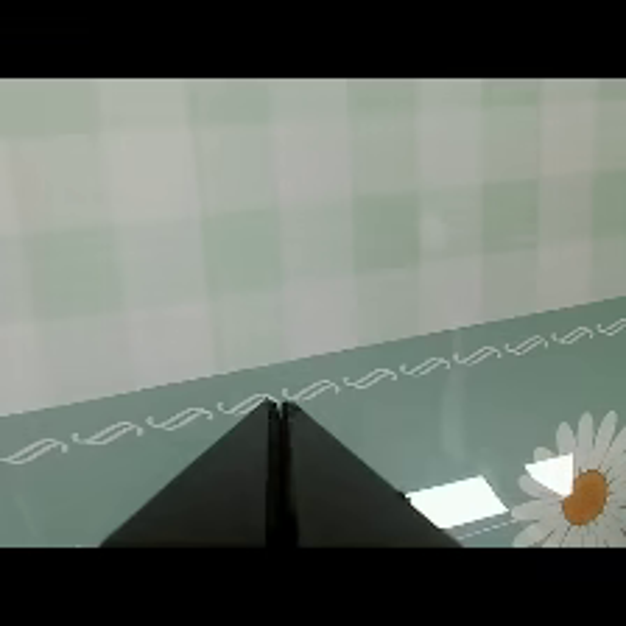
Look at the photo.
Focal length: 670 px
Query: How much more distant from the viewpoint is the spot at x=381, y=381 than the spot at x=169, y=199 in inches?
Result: 2.5
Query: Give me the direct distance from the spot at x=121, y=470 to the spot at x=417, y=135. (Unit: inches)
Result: 8.8
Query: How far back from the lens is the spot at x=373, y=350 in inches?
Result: 14.2
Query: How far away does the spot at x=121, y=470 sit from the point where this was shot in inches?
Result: 12.6
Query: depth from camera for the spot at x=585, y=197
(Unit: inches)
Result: 15.5
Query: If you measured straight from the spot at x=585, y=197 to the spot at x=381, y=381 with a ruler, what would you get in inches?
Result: 6.5
